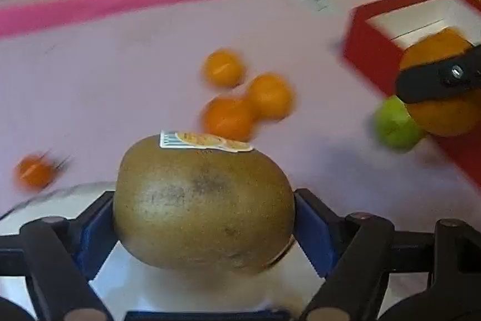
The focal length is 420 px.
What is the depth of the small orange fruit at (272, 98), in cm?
35.9
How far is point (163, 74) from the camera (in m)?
0.38
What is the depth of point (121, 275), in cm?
22.3
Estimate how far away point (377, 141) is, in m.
0.35
